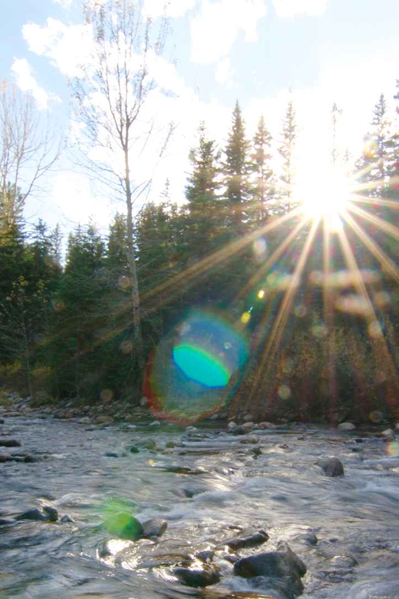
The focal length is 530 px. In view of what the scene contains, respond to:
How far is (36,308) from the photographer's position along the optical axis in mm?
25231

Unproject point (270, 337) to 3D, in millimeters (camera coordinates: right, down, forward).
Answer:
(2208, 1239, 16581)

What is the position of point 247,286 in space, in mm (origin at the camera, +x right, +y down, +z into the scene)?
(2080, -471, 23337)

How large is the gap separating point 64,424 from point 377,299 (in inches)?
532

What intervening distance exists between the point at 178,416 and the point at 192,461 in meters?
7.17

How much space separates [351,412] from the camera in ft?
41.8

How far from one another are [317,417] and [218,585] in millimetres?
10713

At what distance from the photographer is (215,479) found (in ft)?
20.5

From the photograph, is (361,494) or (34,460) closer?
(361,494)

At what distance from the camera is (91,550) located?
3.49 metres

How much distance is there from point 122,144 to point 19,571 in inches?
645

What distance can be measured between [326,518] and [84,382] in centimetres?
1476

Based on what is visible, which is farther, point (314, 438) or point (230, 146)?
point (230, 146)

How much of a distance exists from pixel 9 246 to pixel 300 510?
3041cm

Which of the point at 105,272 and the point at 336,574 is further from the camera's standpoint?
the point at 105,272

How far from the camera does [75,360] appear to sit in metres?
18.5

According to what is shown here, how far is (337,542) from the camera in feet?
12.3

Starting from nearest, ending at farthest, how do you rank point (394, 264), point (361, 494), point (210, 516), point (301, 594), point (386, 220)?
point (301, 594), point (210, 516), point (361, 494), point (394, 264), point (386, 220)

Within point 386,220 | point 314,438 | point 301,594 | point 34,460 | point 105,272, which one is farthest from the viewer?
point 386,220

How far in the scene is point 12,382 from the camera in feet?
78.8

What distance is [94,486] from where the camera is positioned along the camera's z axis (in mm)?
5810

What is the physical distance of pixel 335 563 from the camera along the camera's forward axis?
3291mm

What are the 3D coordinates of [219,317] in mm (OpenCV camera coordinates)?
(784, 772, 21062)
